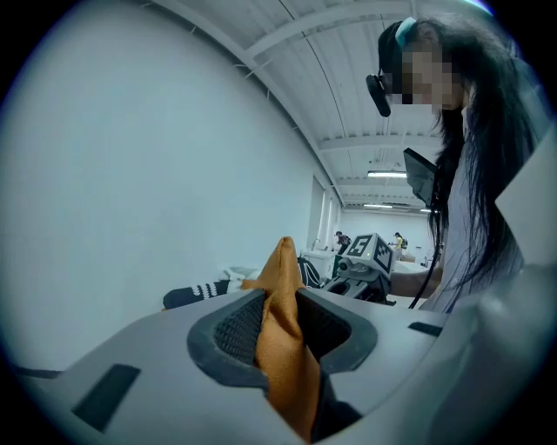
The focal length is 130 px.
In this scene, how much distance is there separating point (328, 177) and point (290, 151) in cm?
219.1

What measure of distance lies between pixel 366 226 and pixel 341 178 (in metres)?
2.509

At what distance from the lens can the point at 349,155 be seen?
2429mm

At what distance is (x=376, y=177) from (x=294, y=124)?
110.22 inches

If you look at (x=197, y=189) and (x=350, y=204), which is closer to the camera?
(x=197, y=189)

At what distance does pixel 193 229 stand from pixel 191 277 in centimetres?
34.4

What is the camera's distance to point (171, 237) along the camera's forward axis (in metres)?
0.685

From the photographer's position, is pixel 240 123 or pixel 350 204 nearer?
pixel 240 123

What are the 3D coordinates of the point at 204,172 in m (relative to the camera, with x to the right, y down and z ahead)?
(-0.538, -0.359, 0.837)

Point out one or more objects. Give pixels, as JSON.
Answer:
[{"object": "orange cloth", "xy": [283, 348]}]

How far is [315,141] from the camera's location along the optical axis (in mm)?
2102

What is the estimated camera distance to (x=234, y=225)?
3.619 feet

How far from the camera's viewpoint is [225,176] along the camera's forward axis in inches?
38.90

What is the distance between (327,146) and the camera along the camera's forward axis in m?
2.144

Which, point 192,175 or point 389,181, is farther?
point 389,181

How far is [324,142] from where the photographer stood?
85.56 inches

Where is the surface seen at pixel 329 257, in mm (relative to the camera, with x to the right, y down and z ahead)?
(885, 623, 2186)

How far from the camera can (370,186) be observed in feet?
10.750
